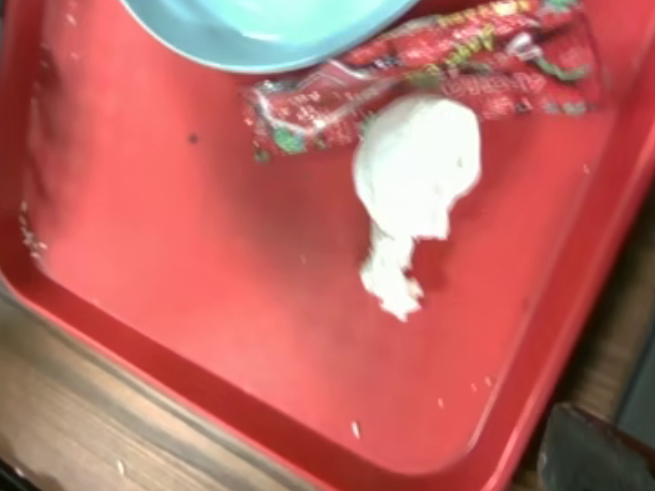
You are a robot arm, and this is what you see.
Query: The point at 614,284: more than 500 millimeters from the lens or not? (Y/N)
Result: N.
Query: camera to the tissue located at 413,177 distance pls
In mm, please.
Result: 203 millimeters.
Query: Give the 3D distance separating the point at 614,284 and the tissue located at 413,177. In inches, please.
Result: 3.1 inches.
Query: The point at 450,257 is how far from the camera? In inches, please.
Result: 9.2 inches.
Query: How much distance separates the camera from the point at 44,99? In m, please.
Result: 0.302 meters.
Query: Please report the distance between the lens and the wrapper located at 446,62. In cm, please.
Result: 20.6 centimeters.
